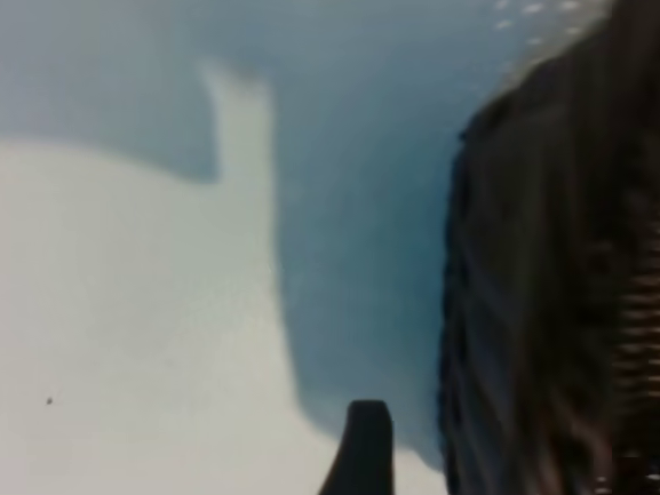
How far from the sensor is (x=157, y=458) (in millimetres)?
147

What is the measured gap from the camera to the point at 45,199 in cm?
11.6

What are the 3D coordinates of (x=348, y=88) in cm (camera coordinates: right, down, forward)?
(0.4, -3.4, 12.5)

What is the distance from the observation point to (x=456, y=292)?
0.141 meters

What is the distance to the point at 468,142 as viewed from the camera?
136 mm

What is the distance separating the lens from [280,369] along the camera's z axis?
14.6 cm

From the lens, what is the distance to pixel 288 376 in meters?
0.147

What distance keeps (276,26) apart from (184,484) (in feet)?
0.373

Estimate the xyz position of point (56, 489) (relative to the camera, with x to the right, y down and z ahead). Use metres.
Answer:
(-0.066, 0.058, 0.144)

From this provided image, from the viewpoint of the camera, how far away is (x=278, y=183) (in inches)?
4.99

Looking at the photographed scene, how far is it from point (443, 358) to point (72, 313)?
0.090 metres

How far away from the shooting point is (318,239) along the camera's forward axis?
0.134 meters

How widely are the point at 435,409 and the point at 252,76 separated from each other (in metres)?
0.102

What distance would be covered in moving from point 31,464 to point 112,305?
45 millimetres

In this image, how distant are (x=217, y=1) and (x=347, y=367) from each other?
0.090 meters

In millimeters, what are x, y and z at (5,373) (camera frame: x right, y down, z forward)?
(-70, 27, 128)

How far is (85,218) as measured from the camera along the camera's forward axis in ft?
0.392
